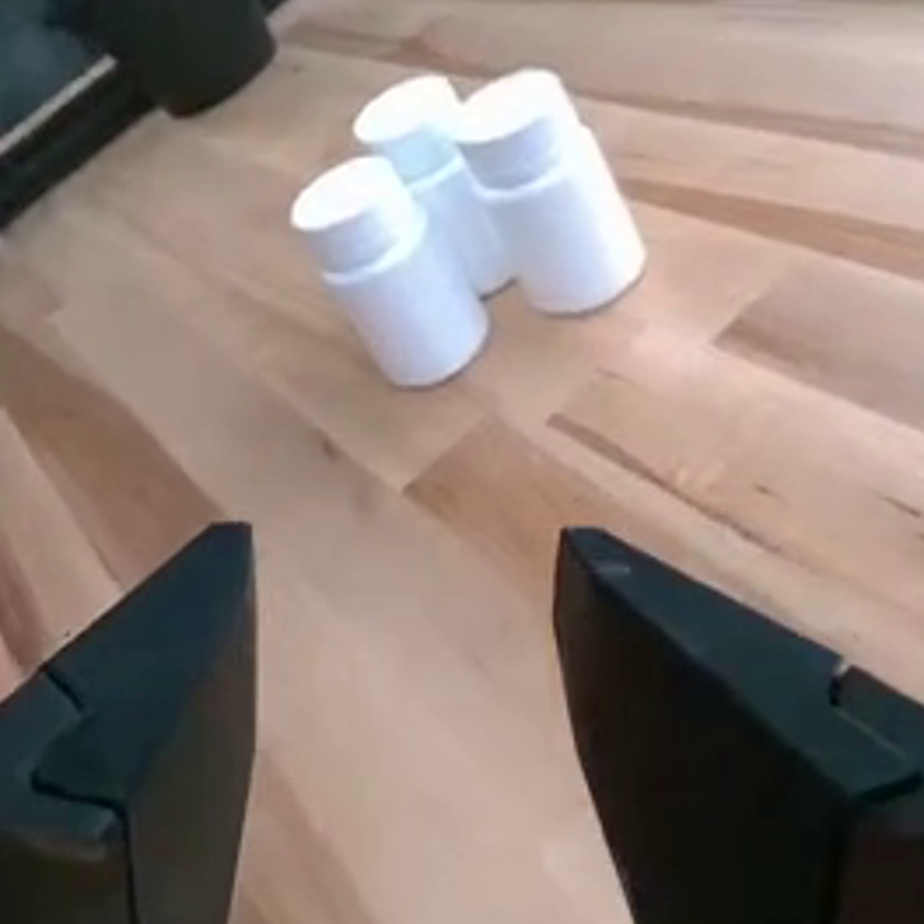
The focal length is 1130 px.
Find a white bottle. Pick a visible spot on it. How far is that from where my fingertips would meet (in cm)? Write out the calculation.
Where the fingertips would meet: pixel (421, 561), depth ≈ 10.9 cm
White bottle: pixel (390, 271), depth ≈ 36.0 cm
Forward = object depth - fingertip depth = 36.0 - 10.9 = 25.1 cm
Right of the fingertips ≈ 1.4 cm
Down from the fingertips ≈ -5.0 cm
Straight-line distance = √(forward² + right² + down²) = √(25.1² + 1.4² + (-5.0)²) = 25.6 cm
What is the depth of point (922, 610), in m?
0.24
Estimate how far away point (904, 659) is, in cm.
23.4
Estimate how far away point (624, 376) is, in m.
0.34
